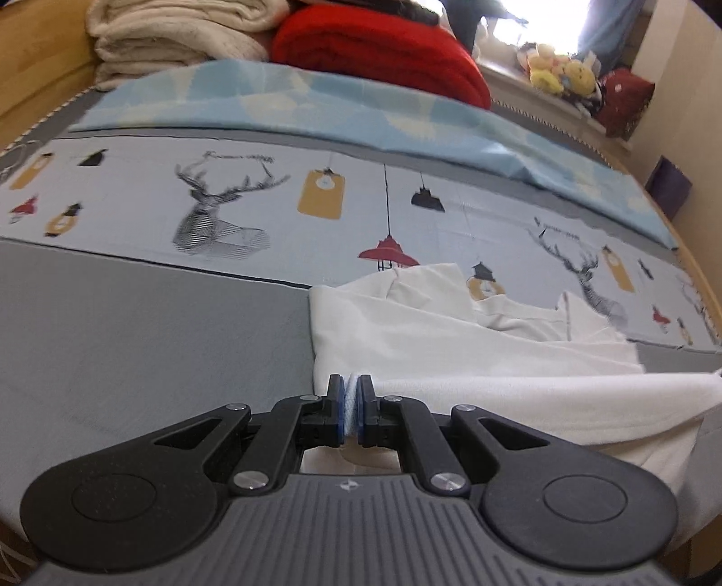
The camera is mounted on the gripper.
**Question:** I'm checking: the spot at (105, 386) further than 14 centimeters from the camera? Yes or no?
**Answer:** Yes.

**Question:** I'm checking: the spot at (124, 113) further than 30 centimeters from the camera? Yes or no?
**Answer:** Yes.

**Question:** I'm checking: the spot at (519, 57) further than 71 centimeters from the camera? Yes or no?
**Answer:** Yes.

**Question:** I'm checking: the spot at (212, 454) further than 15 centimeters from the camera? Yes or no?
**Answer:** No.

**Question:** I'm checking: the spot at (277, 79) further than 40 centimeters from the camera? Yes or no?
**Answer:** Yes.

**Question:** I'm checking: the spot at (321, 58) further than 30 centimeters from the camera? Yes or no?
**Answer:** Yes.

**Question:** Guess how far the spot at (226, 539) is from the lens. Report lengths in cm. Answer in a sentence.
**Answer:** I'd estimate 4.3 centimeters.

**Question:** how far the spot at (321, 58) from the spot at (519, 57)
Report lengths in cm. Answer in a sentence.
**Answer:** That's roughly 156.6 centimeters.

